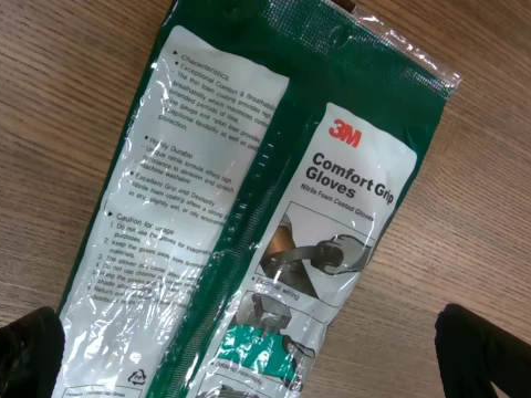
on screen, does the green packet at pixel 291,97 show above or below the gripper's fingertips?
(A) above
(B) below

(A) above

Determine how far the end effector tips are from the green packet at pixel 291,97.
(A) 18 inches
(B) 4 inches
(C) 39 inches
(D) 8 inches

(B) 4 inches

